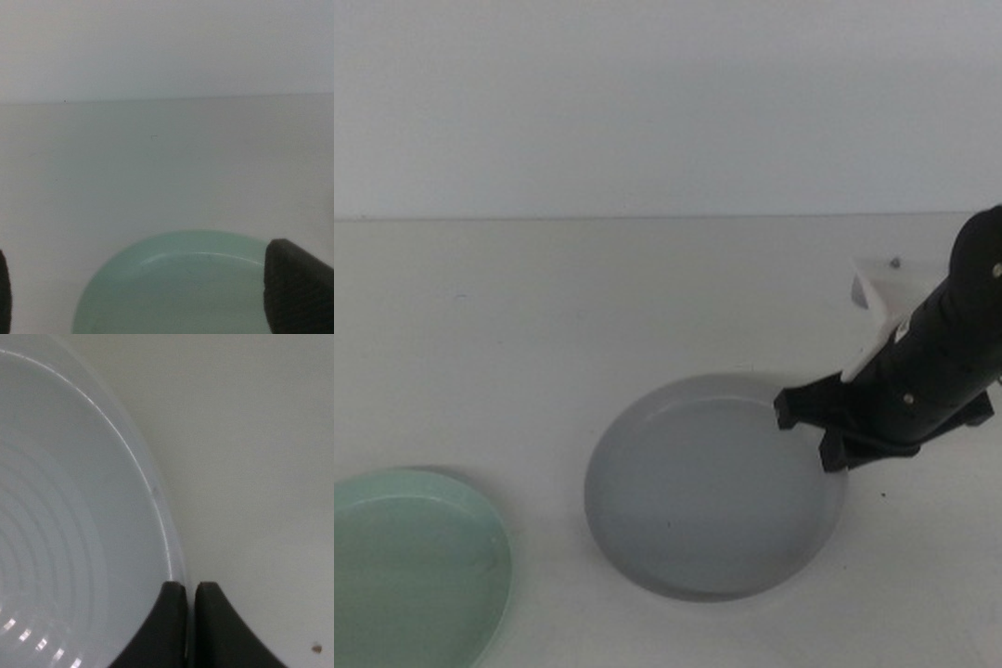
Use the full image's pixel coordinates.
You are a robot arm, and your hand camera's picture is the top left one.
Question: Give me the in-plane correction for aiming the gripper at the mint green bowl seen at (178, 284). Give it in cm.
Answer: Right 3.5 cm / down 12.1 cm.

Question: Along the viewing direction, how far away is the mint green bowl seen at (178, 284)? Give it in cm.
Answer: 31.2 cm.

